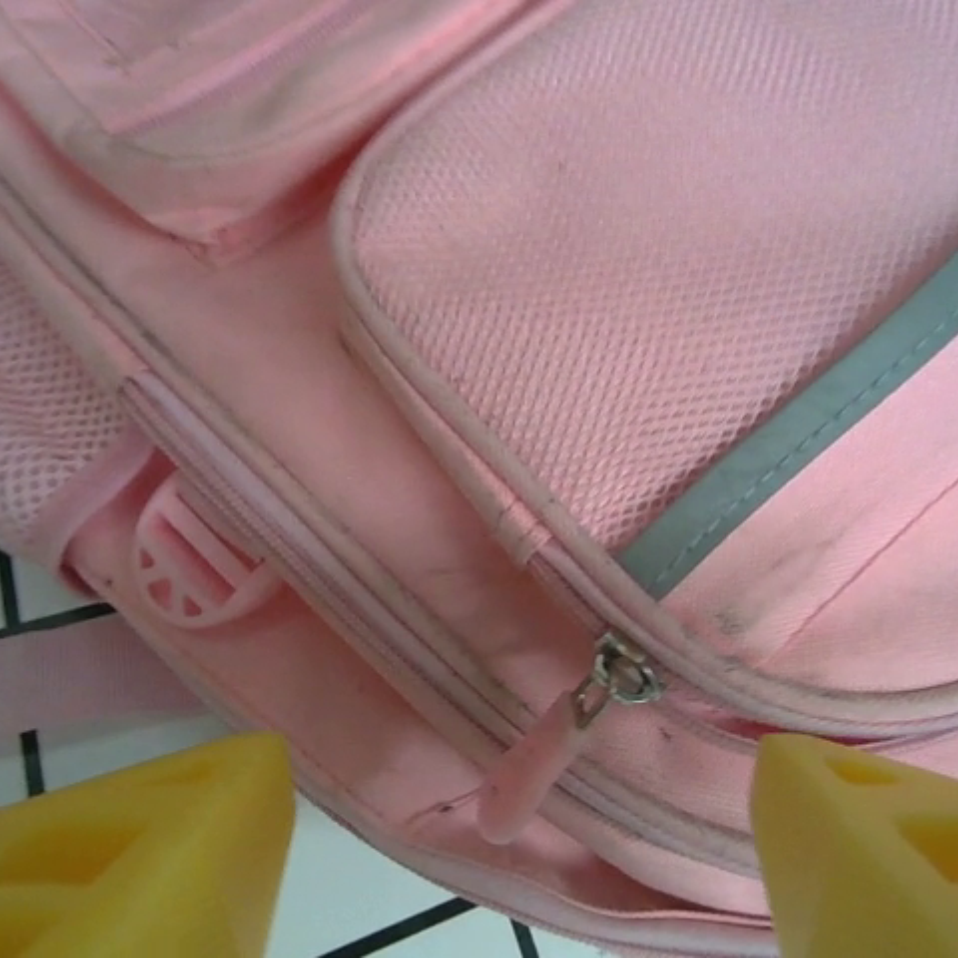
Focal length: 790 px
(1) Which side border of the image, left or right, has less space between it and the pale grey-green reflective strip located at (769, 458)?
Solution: right
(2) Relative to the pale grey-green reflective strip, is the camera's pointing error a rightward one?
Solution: no
